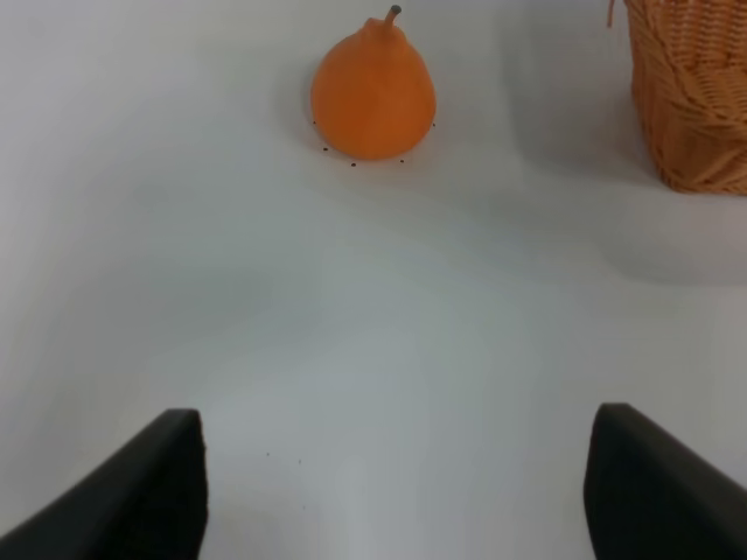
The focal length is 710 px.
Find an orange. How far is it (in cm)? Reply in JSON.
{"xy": [374, 98], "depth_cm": 44.5}
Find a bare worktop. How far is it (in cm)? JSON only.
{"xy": [385, 316], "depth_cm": 42.4}
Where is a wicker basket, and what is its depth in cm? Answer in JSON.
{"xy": [689, 105], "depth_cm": 36.9}
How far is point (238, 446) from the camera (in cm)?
37.9
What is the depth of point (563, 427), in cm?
39.3
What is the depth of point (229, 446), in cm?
37.9
